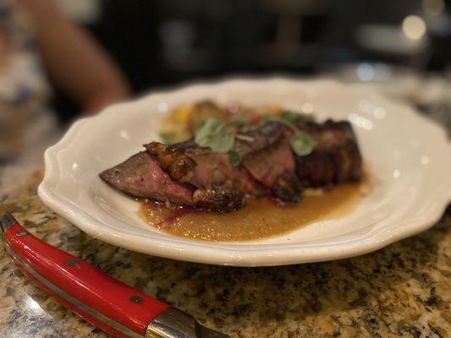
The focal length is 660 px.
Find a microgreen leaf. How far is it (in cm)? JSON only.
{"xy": [214, 136], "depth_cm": 41.4}
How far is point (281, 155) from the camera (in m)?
0.426
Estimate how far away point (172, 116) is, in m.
0.504
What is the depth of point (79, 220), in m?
0.329
